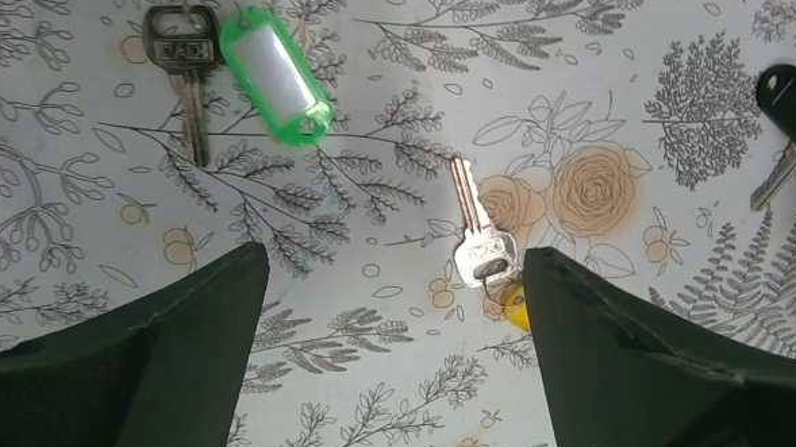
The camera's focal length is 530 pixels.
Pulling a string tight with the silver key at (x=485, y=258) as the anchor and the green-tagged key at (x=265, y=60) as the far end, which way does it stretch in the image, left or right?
Left.
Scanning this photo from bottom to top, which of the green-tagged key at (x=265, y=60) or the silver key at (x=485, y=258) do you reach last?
The green-tagged key.
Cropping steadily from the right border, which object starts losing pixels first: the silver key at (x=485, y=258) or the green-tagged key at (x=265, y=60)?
The silver key.
